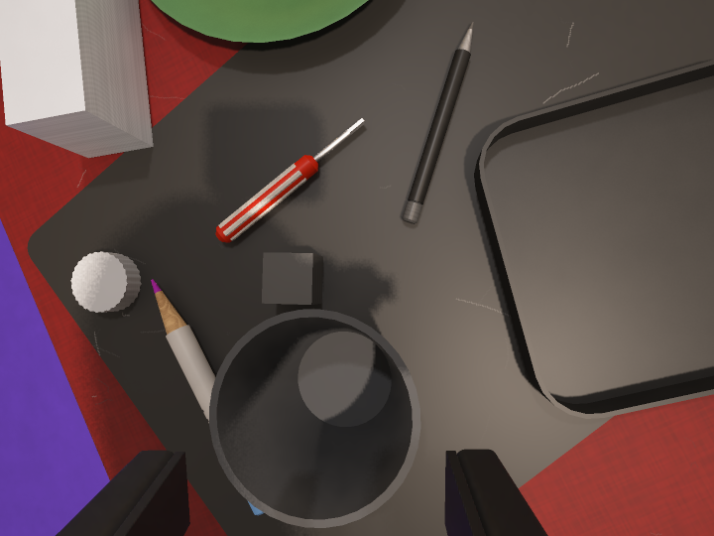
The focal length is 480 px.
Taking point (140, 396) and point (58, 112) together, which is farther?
point (140, 396)

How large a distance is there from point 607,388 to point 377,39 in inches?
8.55

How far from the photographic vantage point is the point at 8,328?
111.5 centimetres

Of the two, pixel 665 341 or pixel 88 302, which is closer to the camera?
pixel 665 341

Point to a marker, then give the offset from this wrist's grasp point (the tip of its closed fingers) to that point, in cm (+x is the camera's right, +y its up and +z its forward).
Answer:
[188,355], offset (-8.1, -0.5, 16.3)

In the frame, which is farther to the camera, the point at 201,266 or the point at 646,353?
the point at 201,266

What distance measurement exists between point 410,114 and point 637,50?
0.118 meters

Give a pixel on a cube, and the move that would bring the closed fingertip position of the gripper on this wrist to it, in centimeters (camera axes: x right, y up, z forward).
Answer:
(292, 278), offset (-2.4, 3.7, 14.5)

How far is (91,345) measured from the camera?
280mm

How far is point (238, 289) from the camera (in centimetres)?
26.8

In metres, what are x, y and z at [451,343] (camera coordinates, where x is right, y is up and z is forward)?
(0.049, -0.039, 0.252)

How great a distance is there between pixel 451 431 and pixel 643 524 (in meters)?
0.102

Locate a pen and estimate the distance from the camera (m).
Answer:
(438, 129), 0.249 m

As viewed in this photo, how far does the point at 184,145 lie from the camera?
0.903ft

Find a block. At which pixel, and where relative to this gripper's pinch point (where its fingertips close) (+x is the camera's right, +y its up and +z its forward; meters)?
[75, 73], offset (-0.122, 0.131, 0.130)

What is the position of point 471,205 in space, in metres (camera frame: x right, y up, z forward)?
(0.060, 0.032, 0.253)

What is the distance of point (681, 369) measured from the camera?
0.768 feet

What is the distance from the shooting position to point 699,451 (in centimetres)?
23.7

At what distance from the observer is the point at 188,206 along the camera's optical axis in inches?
10.77

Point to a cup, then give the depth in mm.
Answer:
[314, 418], 252 mm

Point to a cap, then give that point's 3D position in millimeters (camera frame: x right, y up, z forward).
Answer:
(105, 282), at (-137, -8, 264)

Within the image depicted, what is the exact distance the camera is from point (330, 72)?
0.873ft

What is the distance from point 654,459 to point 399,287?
152 mm
